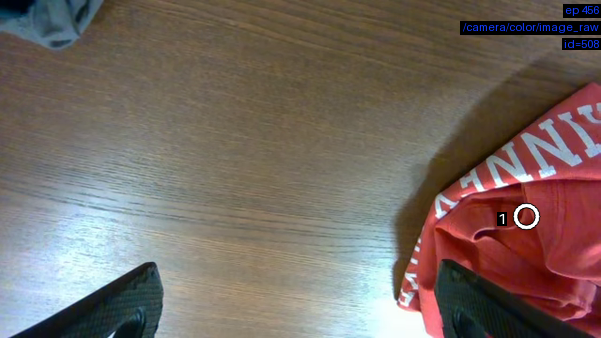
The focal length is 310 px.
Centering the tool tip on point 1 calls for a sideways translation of seventeen centimetres right.
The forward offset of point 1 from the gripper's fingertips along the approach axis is twelve centimetres.
